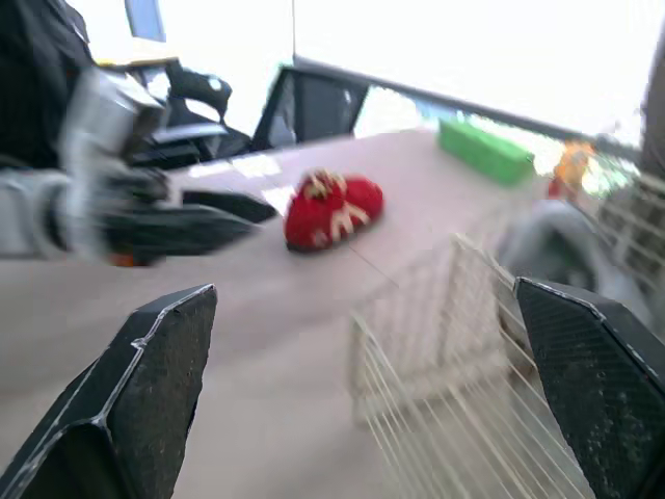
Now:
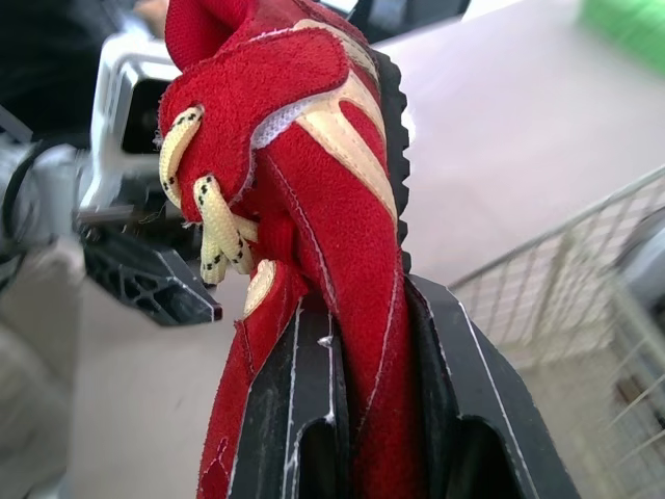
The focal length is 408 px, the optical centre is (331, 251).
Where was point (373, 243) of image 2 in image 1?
moved
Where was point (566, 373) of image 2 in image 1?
[499, 405]
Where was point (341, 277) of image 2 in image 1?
moved
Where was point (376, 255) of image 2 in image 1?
moved
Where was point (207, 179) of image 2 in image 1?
moved
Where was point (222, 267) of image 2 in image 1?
moved
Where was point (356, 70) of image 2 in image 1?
moved
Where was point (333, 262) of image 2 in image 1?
moved
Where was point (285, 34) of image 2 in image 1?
moved
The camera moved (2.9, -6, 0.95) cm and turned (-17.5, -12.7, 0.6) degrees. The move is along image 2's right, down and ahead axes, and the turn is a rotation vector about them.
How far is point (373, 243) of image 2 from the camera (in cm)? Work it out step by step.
In image 1: it moved, so can't triangulate
Depth by eye ≈ 7.7 cm
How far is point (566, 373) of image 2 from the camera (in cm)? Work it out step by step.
In image 1: (499, 405)
Lens distortion: small
Corrected for the turn = (499, 405) rotated by (17.5, 12.7, -0.6) degrees = (602, 281)
Disparity in y = 281 - 373 = -92 px
Pixels from centre = 281 - 251 = 30 px
Depth = (focal length · move down - pixels from centre · move ahead) / disparity = (408 · (-6) - 30 · 0.95) / (-92) = (-2448 - 28.5) / (-92) = -2476.5 / (-92) = 26.9 cm
